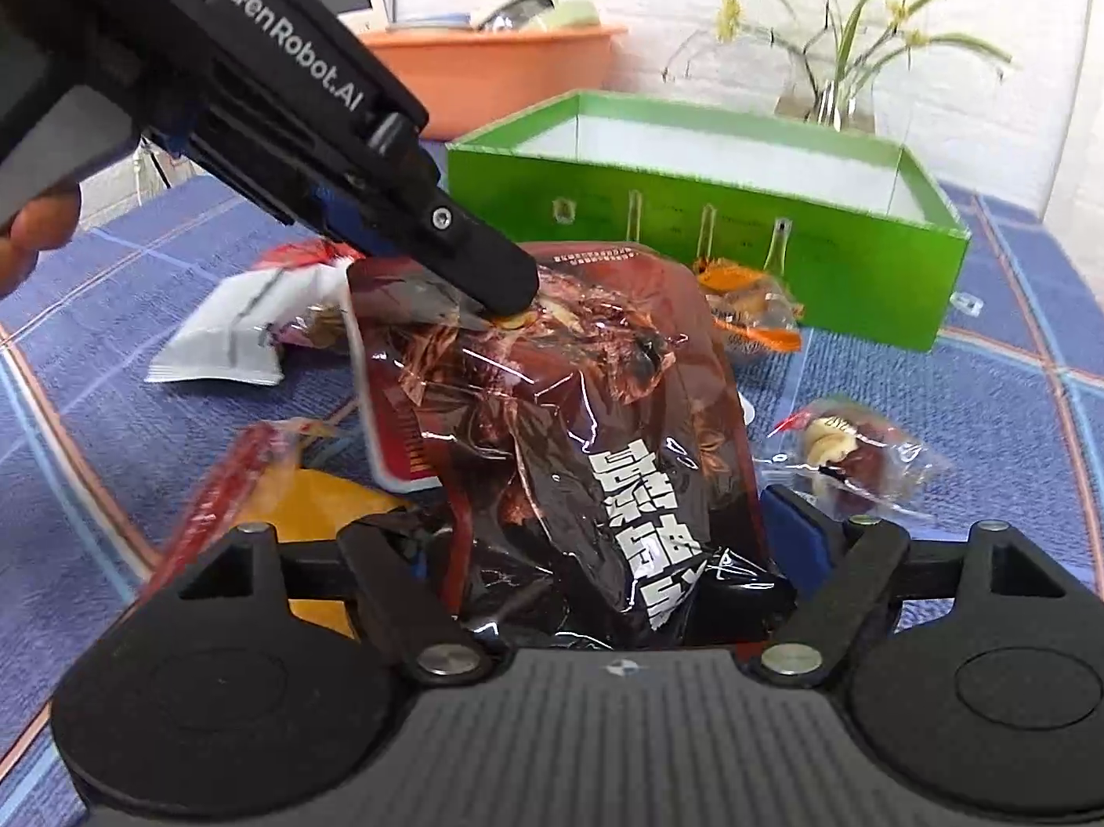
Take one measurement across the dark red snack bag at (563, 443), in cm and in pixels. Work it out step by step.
Physical span ≈ 7.5 cm
Endpoints: (431, 465), (740, 415)
Span in the image = √((740 − 431)² + (465 − 415)²) = 313 px
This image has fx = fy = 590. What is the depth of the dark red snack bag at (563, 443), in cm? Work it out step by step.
Depth = focal length × physical span / span in the image = 590 × 7.5 / 313 = 14.1 cm
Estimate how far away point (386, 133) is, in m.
0.10
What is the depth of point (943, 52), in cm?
52.7
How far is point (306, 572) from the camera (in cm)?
7.6
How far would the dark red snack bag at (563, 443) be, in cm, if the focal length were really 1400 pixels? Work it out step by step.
Depth = focal length × physical span / span in the image = 1400 × 7.5 / 313 = 33.5 cm
